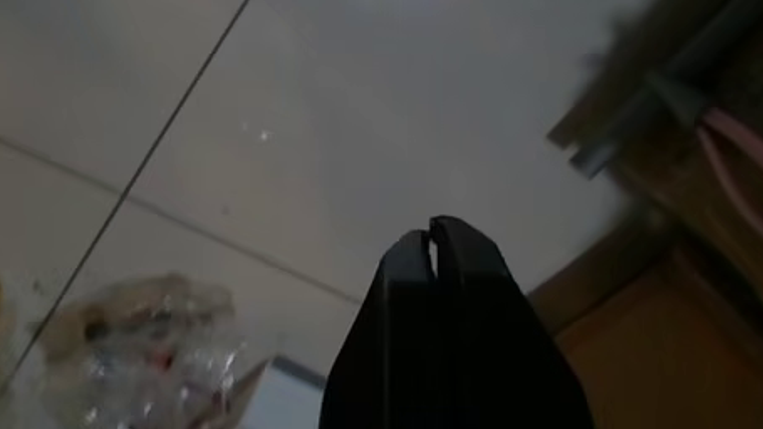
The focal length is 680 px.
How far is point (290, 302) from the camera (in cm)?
78.5
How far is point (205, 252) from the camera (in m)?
0.74
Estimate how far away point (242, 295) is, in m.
0.77
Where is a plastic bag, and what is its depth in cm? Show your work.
Pixel: (143, 352)
Edge pixels: (45, 407), (234, 363)
Size in the image = sqrt((234 - 45)^2 + (407 - 363)^2) = 194 px
True size ≈ 21.0 cm
Distance = focal length * true size / size in the image = 680 * 21.0 / 194 = 73.6 cm
